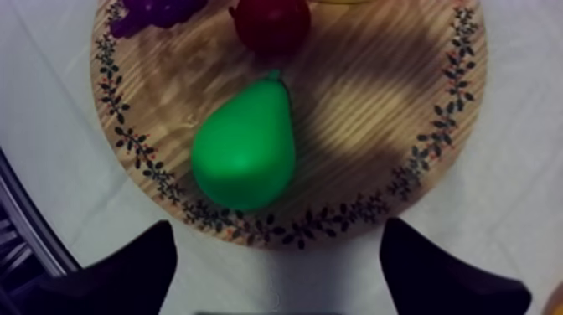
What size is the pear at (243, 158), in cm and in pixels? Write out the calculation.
Real span ≈ 7.0 cm
Opposite edges: (236, 95), (249, 209)
Span in the image = √((249 − 236)² + (209 − 95)²) = 115 px
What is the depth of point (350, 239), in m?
0.225
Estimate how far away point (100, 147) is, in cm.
24.5
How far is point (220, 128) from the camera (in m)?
0.181
